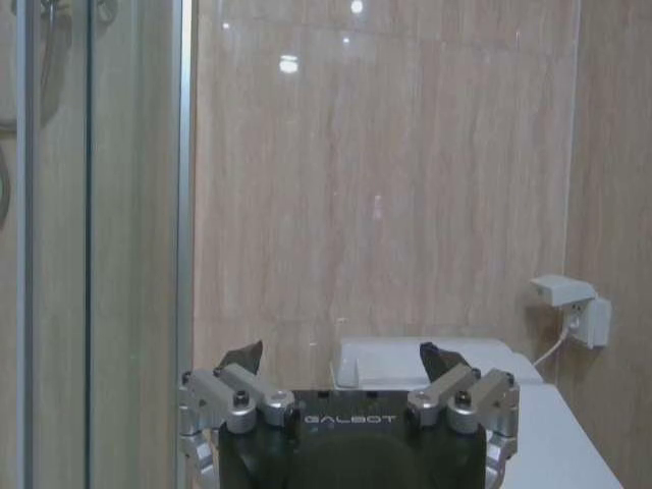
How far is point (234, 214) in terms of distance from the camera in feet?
2.785

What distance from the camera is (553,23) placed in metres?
0.948

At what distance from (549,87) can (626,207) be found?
1.074 feet

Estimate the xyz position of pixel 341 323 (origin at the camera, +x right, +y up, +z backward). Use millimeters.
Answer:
(35, -152, -884)

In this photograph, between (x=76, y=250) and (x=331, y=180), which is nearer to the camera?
(x=76, y=250)

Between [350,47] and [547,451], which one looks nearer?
[547,451]

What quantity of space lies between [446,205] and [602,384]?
53.1cm

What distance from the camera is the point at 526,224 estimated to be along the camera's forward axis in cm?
95.8

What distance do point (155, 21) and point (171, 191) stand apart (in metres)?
0.274

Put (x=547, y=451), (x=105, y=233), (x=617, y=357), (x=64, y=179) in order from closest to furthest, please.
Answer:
(x=64, y=179)
(x=105, y=233)
(x=547, y=451)
(x=617, y=357)

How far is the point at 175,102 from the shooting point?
30.58 inches

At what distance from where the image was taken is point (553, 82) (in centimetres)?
95.6

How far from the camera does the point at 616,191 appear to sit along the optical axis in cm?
83.1

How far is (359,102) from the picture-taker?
0.892 m

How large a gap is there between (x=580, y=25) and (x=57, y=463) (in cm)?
139.1

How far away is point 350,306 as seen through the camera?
888mm

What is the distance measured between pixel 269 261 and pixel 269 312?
0.325 feet

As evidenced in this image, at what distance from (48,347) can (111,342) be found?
144 mm

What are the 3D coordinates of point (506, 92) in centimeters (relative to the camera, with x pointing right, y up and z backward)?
(51.4, 33.5, -94.4)

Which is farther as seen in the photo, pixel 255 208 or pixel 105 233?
pixel 255 208

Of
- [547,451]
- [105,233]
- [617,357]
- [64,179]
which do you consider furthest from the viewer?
[617,357]

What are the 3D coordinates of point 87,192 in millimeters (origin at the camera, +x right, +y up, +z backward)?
(-320, 55, -436)

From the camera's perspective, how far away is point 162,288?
0.755 metres
